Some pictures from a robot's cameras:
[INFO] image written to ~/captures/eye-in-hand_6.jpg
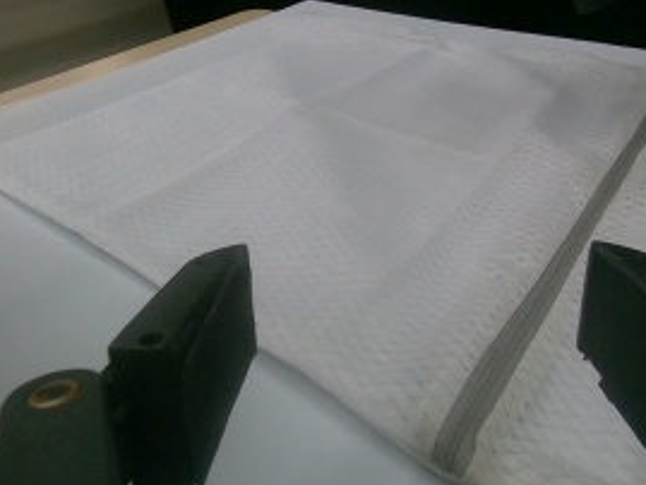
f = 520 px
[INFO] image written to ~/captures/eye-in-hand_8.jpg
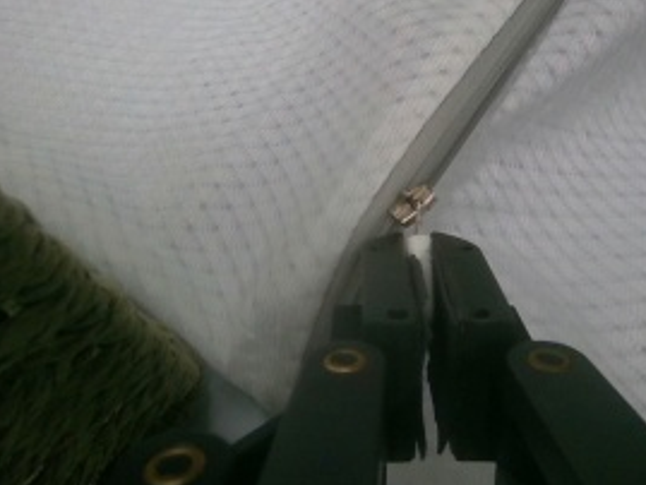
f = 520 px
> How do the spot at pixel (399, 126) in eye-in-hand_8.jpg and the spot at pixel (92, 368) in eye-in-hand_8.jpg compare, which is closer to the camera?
The spot at pixel (92, 368) in eye-in-hand_8.jpg.
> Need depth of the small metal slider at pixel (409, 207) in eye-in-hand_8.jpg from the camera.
Approx. 113mm.
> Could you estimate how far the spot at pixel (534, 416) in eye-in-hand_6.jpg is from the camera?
Approx. 182mm.
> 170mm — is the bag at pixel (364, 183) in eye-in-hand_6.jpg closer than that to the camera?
No.
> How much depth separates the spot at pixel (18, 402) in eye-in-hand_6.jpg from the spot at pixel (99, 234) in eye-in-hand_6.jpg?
Approx. 224mm.
